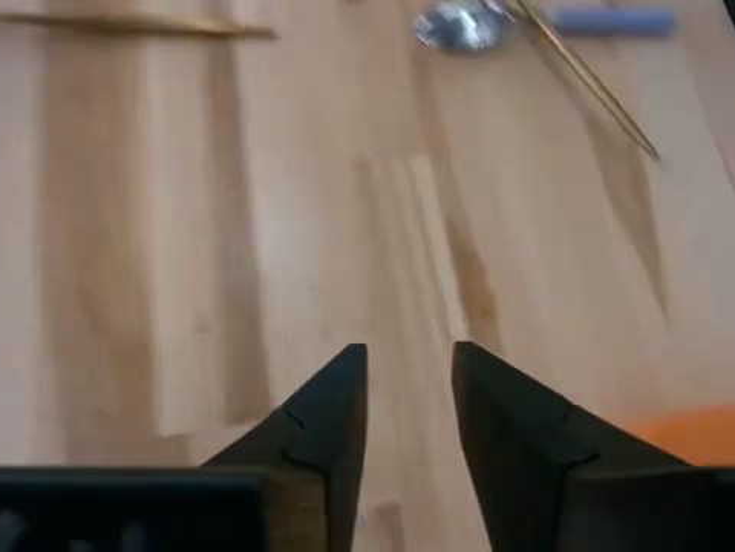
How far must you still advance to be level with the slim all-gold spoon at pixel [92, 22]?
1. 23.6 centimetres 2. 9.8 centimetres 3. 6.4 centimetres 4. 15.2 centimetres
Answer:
4.
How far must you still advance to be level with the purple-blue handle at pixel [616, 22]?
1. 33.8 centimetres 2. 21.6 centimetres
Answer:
2.
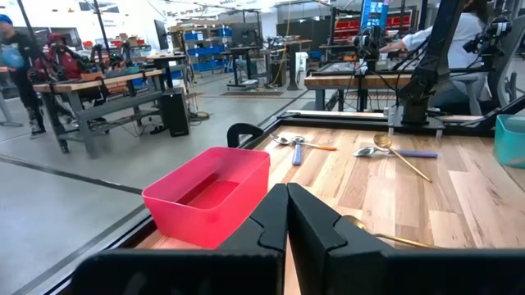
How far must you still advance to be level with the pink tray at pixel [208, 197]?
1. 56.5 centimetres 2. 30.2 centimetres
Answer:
2.
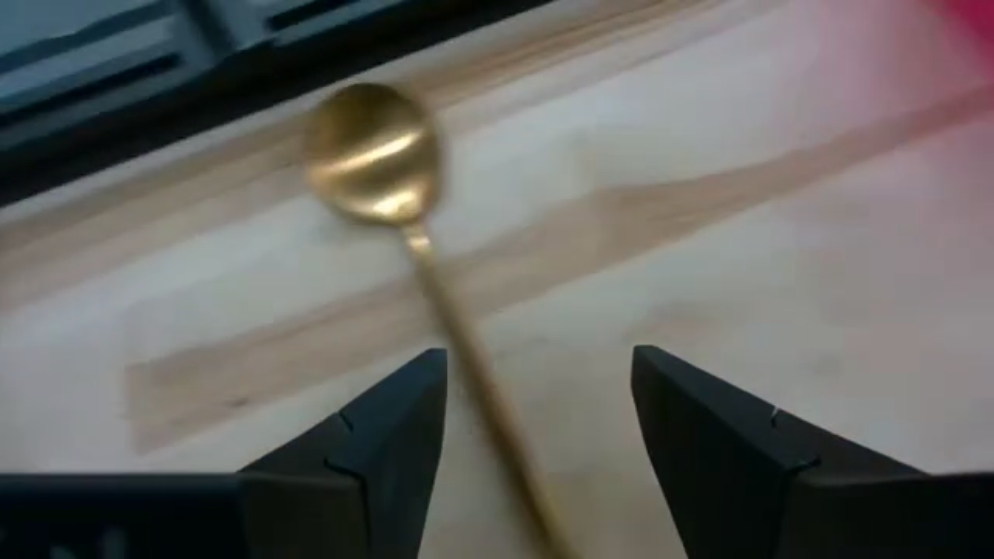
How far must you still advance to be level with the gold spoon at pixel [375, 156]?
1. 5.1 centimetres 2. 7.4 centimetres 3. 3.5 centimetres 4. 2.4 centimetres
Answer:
1.
